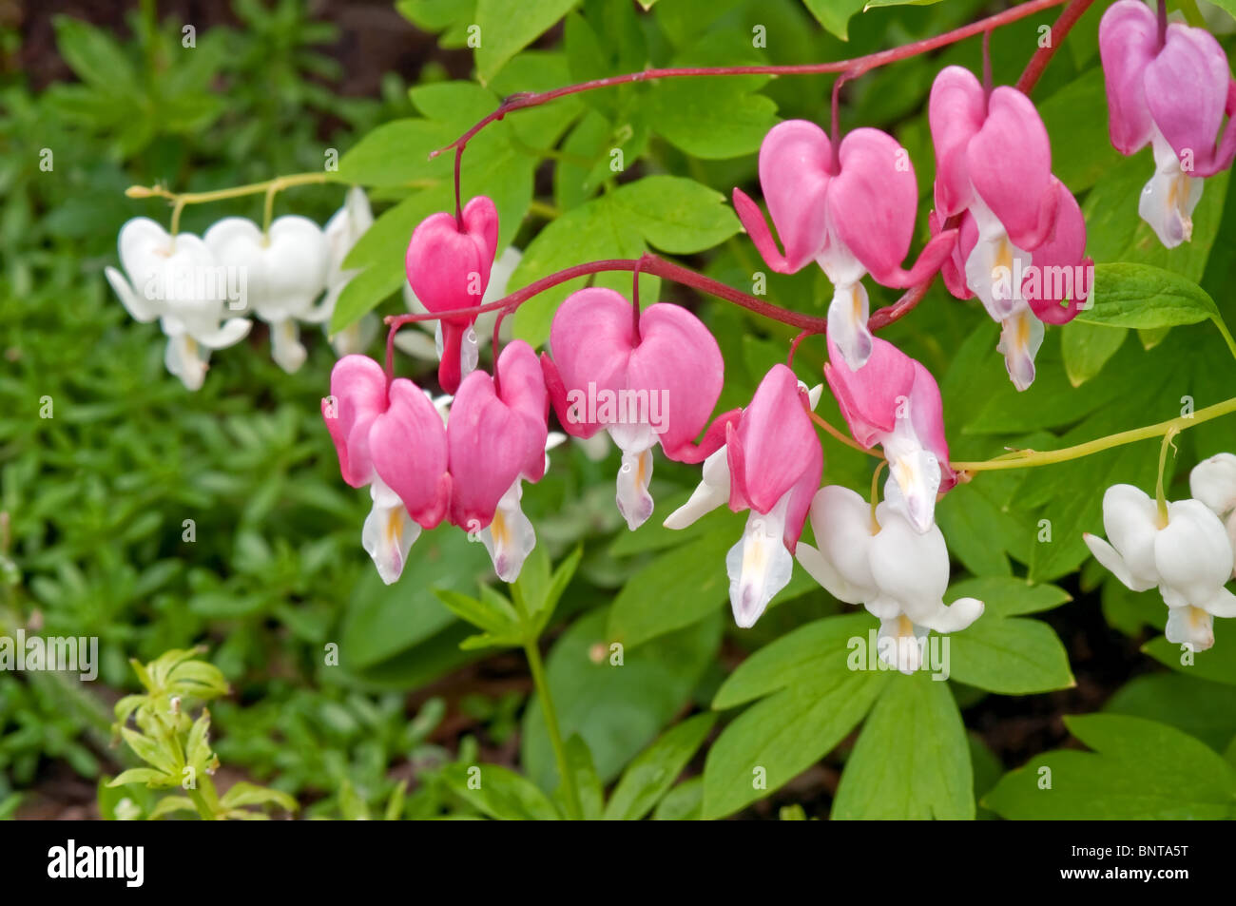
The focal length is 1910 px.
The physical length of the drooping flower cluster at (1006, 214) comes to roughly 1.9 inches.
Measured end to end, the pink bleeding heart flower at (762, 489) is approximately 1.6 inches.
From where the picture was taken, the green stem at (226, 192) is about 15.0 inches away.
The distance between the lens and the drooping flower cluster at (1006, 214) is 11.4 inches.
